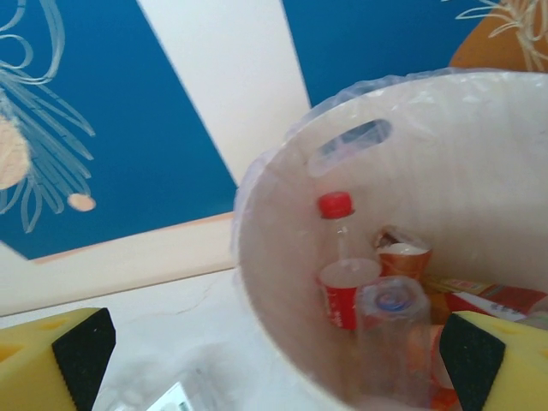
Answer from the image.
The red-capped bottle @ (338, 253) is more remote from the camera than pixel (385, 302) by 71 millimeters.
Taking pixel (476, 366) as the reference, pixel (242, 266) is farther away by 126 millimeters.
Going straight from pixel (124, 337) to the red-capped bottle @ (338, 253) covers 432 millimeters.
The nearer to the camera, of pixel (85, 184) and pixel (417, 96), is pixel (417, 96).
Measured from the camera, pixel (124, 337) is 563 millimeters away.
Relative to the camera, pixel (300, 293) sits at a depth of 291 millimeters.
